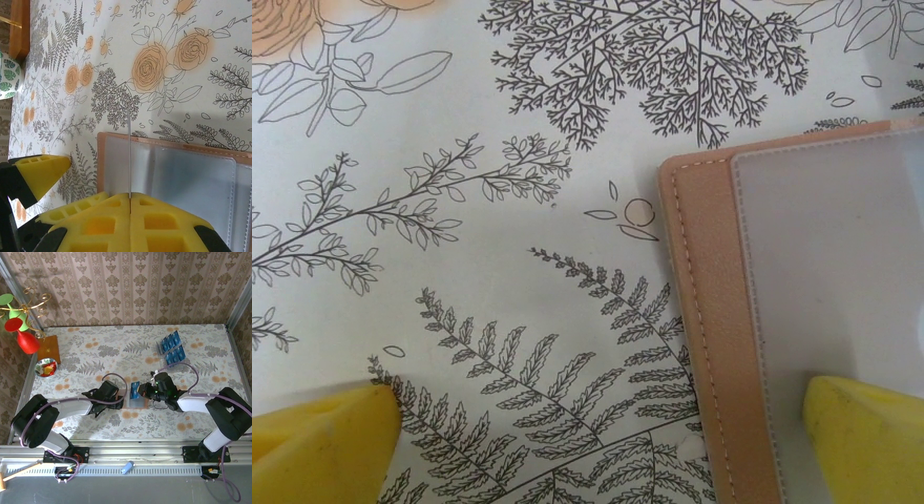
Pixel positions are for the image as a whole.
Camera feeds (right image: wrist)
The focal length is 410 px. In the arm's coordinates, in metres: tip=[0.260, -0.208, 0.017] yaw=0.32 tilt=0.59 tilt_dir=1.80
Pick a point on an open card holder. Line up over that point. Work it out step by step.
Open card holder: at (709, 315)
Spot straight below the gripper: (598, 398)
Error right in the image ≈ 0.026 m
Error up in the image ≈ 0.020 m
Image right, in the arm's axes = (cos(yaw), sin(yaw)) = (cos(0.32), sin(0.32)) = (0.949, 0.315)
Image up, in the arm's axes = (-sin(yaw), cos(yaw)) = (-0.315, 0.949)
Move = error right * image right + error up * image up = 0.026 * (0.949, 0.315) + 0.020 * (-0.315, 0.949) = (0.018, 0.027) m
Target = tip + move = (0.260, -0.208) + (0.018, 0.027) = (0.278, -0.181) m
Distance to move = sqrt(0.018^2 + 0.027^2) = 0.032 m
Lined up before the move (within 0.02 m)? 0.032 >= 0.02, so no
